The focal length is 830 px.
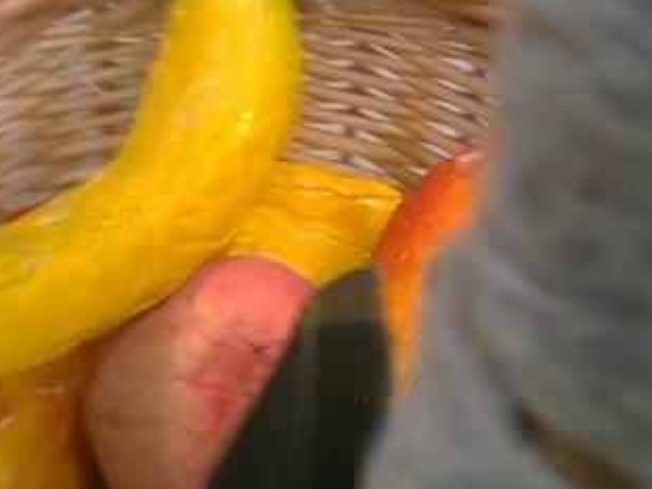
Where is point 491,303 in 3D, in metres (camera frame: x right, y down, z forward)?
(0.015, 0.005, 0.076)

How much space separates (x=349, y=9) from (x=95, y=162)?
77 mm

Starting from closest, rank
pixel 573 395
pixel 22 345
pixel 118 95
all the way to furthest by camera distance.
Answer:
pixel 573 395, pixel 22 345, pixel 118 95

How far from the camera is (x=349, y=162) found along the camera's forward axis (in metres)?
0.244

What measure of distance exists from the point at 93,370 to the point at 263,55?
68 mm

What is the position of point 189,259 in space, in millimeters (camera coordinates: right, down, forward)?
(-25, 3, 154)

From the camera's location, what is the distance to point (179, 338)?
0.137 m

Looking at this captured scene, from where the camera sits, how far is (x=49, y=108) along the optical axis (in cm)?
18.8

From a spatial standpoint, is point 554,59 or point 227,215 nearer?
point 554,59

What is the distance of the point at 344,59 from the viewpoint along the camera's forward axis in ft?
0.753

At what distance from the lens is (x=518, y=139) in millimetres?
78

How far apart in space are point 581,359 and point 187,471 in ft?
0.244

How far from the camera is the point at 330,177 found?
21.3 centimetres

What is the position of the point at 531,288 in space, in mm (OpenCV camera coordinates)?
(18, 4, 75)

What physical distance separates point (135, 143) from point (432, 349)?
91mm

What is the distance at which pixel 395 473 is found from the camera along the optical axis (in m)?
0.067

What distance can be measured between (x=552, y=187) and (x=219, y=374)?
7.5cm

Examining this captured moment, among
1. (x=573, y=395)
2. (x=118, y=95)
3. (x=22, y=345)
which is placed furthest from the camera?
(x=118, y=95)

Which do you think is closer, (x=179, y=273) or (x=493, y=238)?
(x=493, y=238)

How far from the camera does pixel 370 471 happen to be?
0.068 m

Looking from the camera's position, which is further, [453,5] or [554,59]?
[453,5]

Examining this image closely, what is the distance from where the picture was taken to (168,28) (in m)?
0.165
